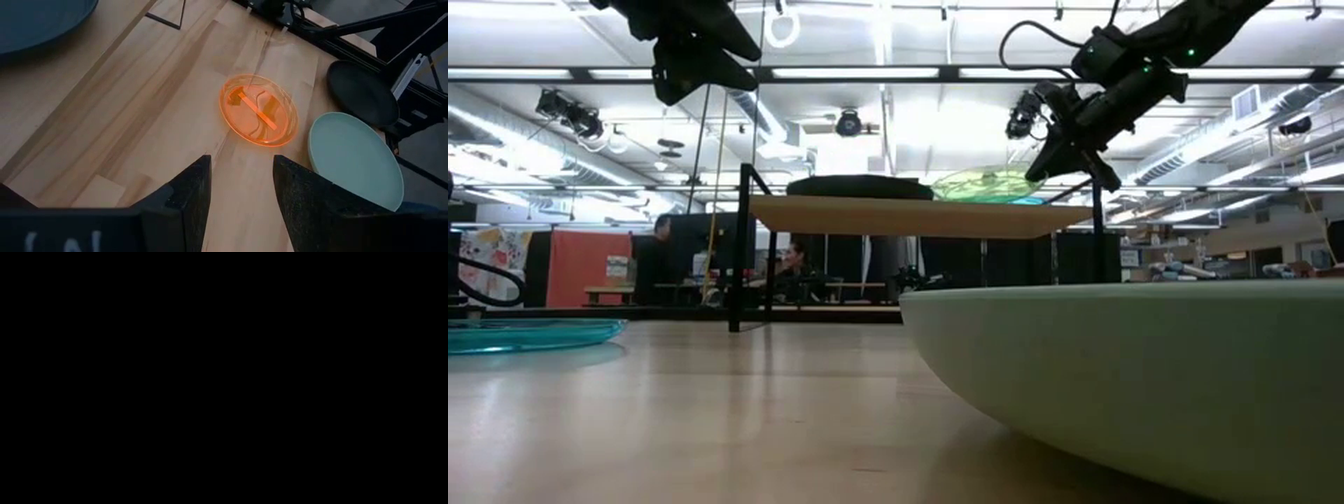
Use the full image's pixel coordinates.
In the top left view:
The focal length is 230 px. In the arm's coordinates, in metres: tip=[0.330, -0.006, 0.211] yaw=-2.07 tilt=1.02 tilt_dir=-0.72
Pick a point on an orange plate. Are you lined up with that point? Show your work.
Orange plate: pixel (259, 111)
Going straight down, the gripper lands at: (175, 244)
Error right in the picture: about 0.128 m
Error up in the picture: about 0.237 m
Picture right, in the arm's axes = (cos(yaw), sin(yaw)) = (cos(-2.07), sin(-2.07)) = (-0.479, -0.878)
Picture up, in the arm's axes = (-sin(yaw), cos(yaw)) = (0.878, -0.479)
Move = error right * picture right + error up * picture up = 0.128 * (-0.479, -0.878) + 0.237 * (0.878, -0.479) = (0.147, -0.226) m
New position = tip + move = (0.330, -0.006) + (0.147, -0.226) = (0.477, -0.232) m
Length of the move = sqrt(0.147^2 + (-0.226)^2) = 0.270 m
Lined up (within 0.02 m)? 0.270 >= 0.02, so no
